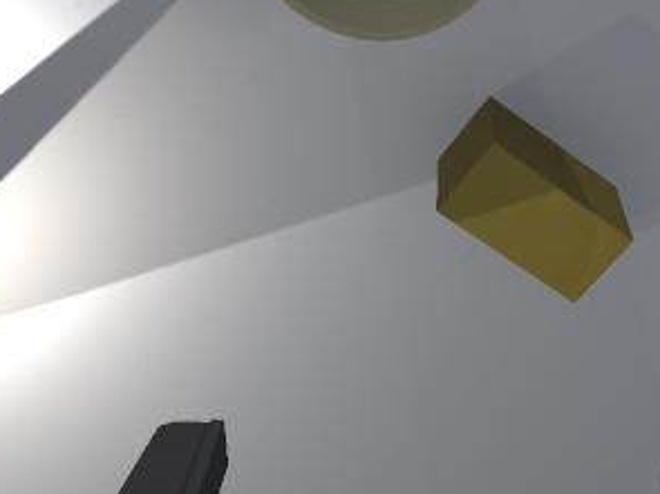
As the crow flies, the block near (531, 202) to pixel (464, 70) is 72 millimetres.
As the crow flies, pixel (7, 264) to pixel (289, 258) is 138 millimetres.
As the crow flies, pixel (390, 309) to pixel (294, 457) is 108 millimetres.
